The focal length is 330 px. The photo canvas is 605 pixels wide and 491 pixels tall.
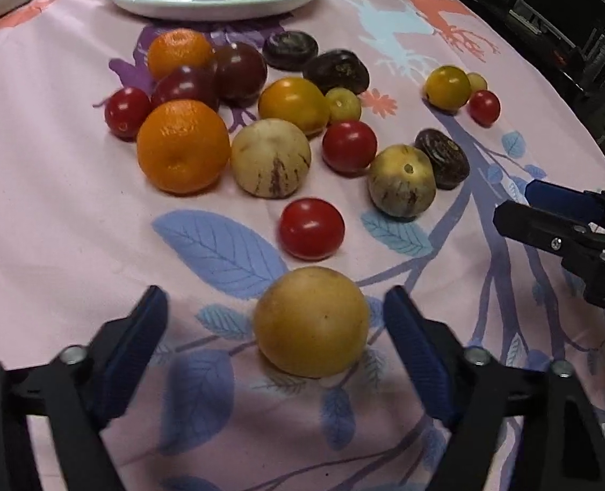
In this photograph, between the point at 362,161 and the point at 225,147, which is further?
the point at 362,161

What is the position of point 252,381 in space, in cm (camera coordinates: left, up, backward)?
(1.9, -5.6, -12.6)

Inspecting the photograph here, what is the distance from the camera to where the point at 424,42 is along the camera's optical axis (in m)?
0.297

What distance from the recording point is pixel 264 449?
114 millimetres

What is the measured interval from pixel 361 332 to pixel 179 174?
105 millimetres

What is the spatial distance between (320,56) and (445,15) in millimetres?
308

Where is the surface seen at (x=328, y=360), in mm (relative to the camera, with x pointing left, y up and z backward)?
(-10, -43, -117)

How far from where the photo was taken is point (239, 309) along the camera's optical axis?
0.469 feet

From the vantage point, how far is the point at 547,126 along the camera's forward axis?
0.277 metres

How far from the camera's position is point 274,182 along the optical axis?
156 millimetres

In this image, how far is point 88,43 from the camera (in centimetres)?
20.0

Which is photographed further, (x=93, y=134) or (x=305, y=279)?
(x=93, y=134)

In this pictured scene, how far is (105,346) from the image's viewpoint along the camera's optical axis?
0.245ft

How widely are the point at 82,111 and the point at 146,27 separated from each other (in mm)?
112

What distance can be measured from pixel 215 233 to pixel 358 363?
0.090 metres

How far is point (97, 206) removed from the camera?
0.147 m

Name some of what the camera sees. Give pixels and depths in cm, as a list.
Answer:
- pink tabletop cloth (5, 181): 13.6 cm
- golden-yellow fruit (310, 321): 11.6 cm
